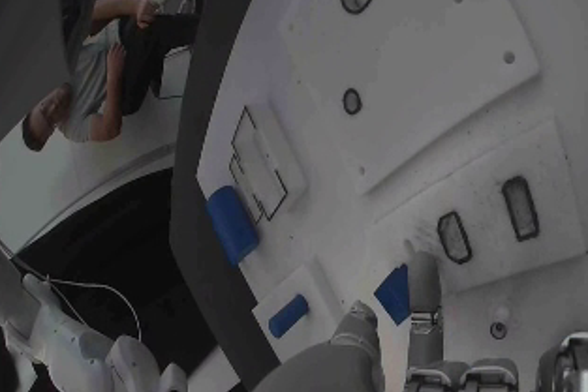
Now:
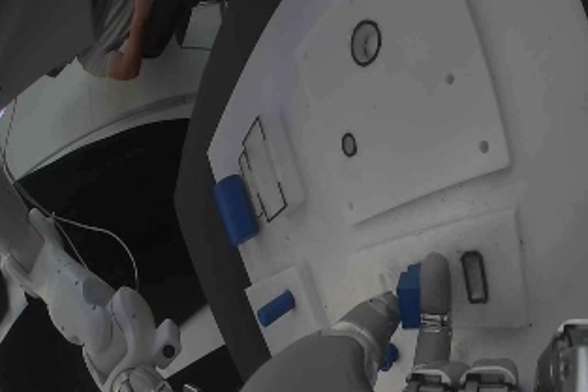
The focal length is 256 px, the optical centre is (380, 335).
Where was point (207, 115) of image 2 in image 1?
[192, 135]
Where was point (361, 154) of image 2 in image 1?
[367, 107]
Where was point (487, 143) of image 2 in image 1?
[512, 53]
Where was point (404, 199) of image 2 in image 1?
[425, 142]
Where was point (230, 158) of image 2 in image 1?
[220, 169]
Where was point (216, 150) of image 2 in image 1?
[206, 170]
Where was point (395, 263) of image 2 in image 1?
[422, 221]
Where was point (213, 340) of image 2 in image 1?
[226, 381]
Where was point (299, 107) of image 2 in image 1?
[289, 87]
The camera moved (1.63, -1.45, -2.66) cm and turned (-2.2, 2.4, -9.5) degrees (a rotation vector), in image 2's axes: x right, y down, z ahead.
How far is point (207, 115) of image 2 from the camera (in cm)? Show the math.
Match in image 1: (192, 135)
Lens distortion: too large to triangulate
Estimated depth ≈ 25.4 cm
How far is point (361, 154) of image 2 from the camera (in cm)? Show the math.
Match in image 1: (367, 107)
Lens distortion: too large to triangulate
Estimated depth ≈ 13.8 cm
